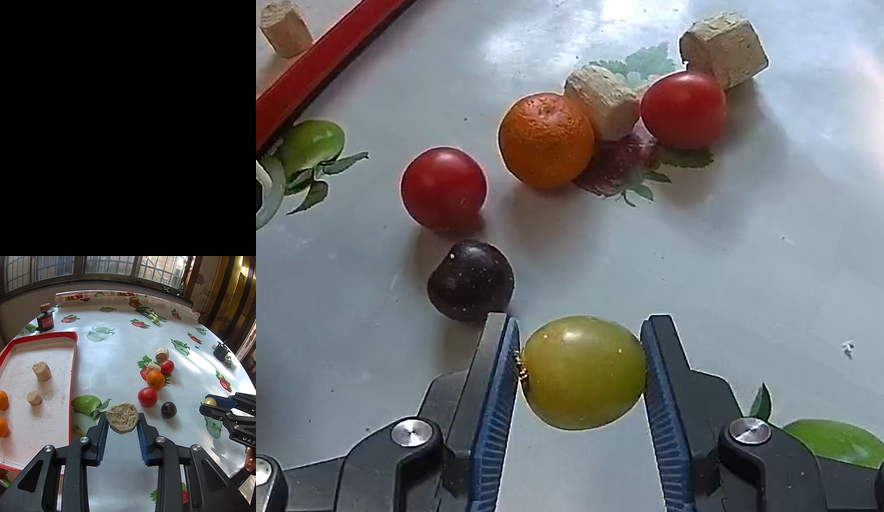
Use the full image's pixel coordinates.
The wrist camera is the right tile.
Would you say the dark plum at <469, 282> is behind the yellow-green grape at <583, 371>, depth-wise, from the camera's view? Yes.
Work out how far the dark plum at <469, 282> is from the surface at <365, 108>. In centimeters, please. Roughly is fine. 14
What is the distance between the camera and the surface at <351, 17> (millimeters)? 265
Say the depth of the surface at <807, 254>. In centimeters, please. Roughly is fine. 18
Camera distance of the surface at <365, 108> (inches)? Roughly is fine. 10
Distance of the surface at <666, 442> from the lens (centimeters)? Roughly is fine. 9
